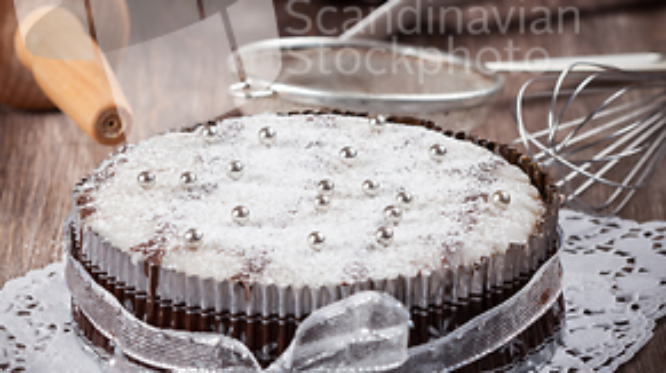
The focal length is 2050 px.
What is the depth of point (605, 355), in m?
0.729
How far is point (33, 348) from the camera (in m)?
0.731
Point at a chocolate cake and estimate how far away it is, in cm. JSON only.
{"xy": [312, 227], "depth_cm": 71.6}
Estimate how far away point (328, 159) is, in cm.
76.8
